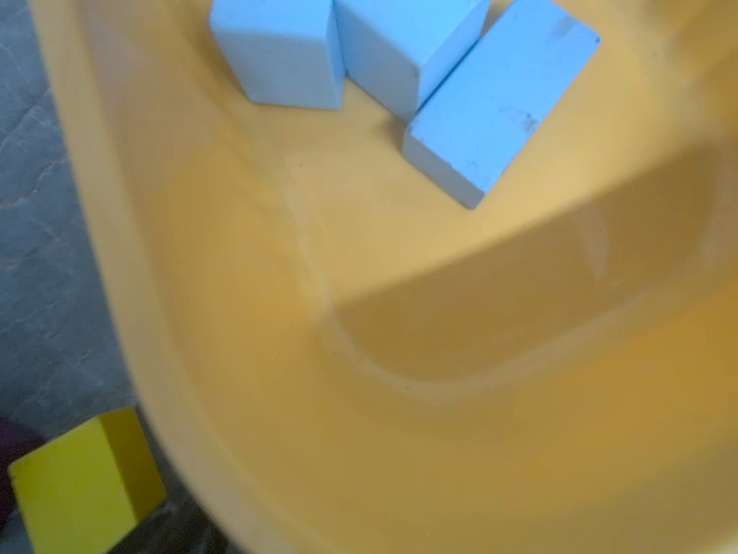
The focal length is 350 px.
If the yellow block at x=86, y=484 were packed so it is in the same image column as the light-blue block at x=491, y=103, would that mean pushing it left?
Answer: no
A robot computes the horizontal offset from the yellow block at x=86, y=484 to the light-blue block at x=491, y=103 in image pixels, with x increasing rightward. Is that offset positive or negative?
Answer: positive
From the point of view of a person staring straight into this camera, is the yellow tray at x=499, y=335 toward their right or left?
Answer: left
